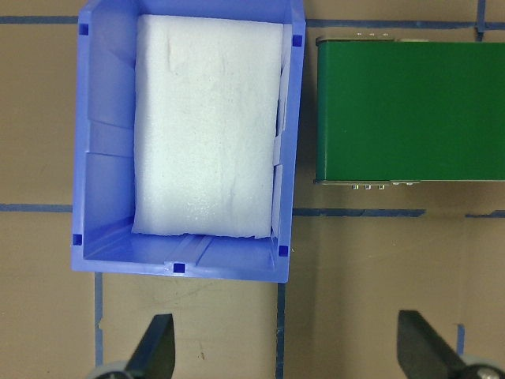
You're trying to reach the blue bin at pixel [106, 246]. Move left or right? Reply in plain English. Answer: Left!
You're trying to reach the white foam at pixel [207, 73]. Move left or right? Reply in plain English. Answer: Left!
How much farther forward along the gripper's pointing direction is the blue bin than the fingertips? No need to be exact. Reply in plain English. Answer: Around 21 cm forward.
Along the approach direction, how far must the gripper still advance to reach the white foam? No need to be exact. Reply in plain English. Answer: Around 29 cm forward.
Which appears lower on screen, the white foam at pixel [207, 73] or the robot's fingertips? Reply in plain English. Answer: The robot's fingertips are lower in the 2D image.
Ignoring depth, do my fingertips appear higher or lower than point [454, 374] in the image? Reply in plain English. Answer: In the image, the fingertips appear higher than point [454, 374].
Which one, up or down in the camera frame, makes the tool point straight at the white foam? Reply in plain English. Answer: Up, in the image.
